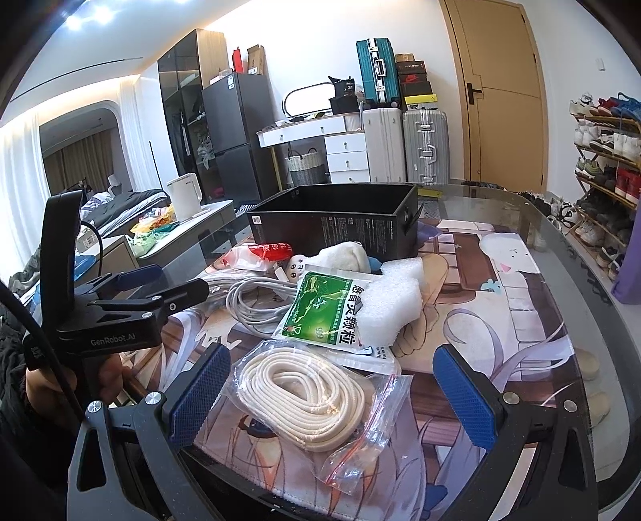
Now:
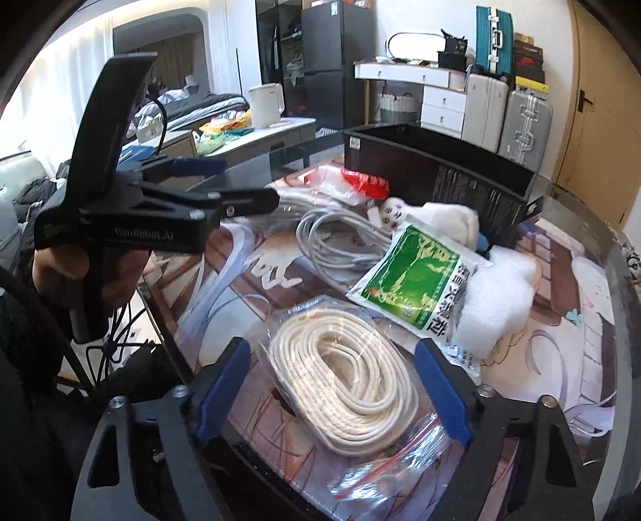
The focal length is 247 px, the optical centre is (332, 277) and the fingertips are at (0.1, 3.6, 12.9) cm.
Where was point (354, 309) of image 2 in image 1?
[290, 344]
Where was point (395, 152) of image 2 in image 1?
[288, 217]
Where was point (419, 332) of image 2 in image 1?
[334, 346]
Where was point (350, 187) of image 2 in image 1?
[258, 258]
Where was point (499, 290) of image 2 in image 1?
[388, 292]
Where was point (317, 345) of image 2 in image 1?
[271, 377]
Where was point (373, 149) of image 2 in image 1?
[271, 220]
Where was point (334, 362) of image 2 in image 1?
[288, 385]
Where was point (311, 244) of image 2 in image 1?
[240, 311]
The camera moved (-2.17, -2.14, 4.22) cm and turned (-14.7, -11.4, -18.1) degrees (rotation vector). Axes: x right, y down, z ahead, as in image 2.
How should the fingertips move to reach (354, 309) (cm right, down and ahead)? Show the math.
Same point in image 1: (290, 344)
Lens distortion: small
Corrected for the turn = (290, 344) rotated by (14.7, 11.4, 18.1) degrees = (331, 271)
Shift in y = 271 − 309 = -38 px
Pixels from centre = 271 − 277 = -6 px
Depth = (focal length × move down − pixels from centre × move ahead) / shift = (247 × (-2.14) − (-6) × 4.22) / (-38) = (-528.58 − (-25.32)) / (-38) = -503.26 / (-38) = 13.2 cm
Right of the camera = (x − centre x) × depth / focal length = (354 − 332) × 13.2 / 247 = 1.2 cm
Down from the camera = (y − centre y) × depth / focal length = (309 − 277) × 13.2 / 247 = 1.7 cm
Offset = (right, down, depth) − fingertips = (1.2, 1.7, 13.2) − (0.1, 3.6, 12.9) = (1.1, -1.9, 0.3) cm
Between the fingers? maybe
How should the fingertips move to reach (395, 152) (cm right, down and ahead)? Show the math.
Same point in image 1: (288, 217)
Lens distortion: too large to triangulate
Depth ≈ 18.4 cm
Right of the camera ≈ 5.3 cm
Down from the camera ≈ -10.6 cm
Offset = (right, down, depth) − fingertips = (5.3, -10.6, 18.4) − (0.1, 3.6, 12.9) = (5.2, -14.2, 5.5) cm
Between the fingers? no
